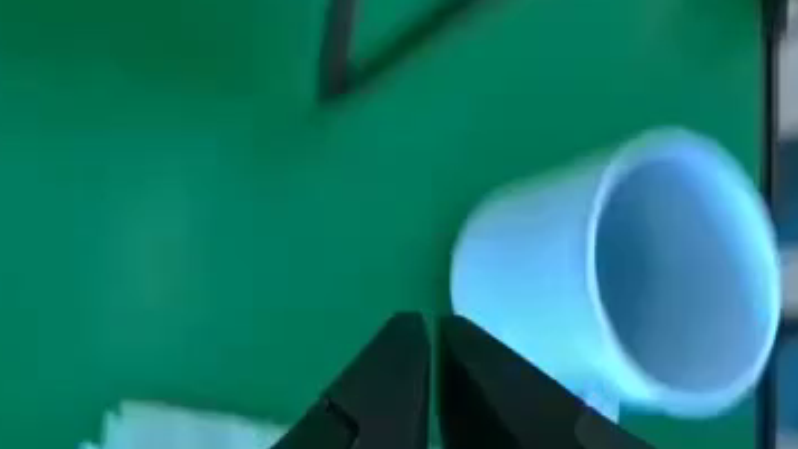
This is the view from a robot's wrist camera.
Question: how far is the cup near (615, 273) off the gripper centerline, left or right?
A) left by 92 millimeters B) right by 92 millimeters
Answer: B

Question: For this image, determine the depth of the cup near (615, 273).
A) 297 millimeters B) 465 millimeters C) 727 millimeters
Answer: A

